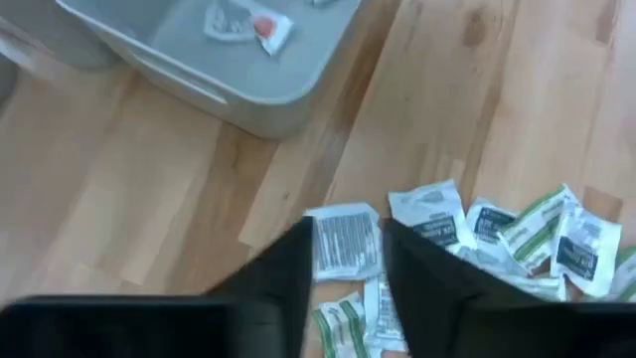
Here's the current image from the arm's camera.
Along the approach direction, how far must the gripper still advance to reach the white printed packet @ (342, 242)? 9.2 centimeters
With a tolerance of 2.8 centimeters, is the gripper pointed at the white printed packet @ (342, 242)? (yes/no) No
